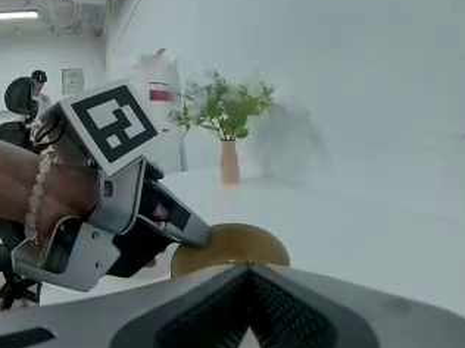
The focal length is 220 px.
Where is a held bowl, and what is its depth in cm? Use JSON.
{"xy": [225, 244], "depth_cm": 23.9}
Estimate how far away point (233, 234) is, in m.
0.242
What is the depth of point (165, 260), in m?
0.305
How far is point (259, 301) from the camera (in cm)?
9.3
